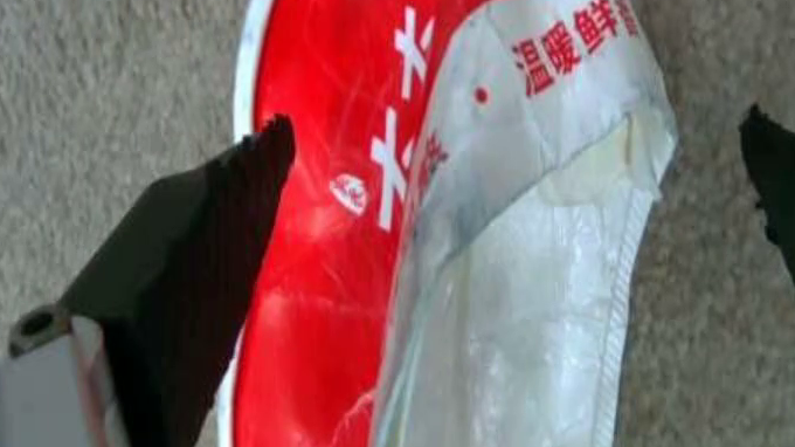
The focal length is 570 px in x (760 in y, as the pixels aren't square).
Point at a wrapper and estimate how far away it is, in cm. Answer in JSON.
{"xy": [436, 190], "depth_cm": 7.9}
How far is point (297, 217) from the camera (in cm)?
14.4
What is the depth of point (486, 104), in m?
0.084
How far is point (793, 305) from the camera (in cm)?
12.8
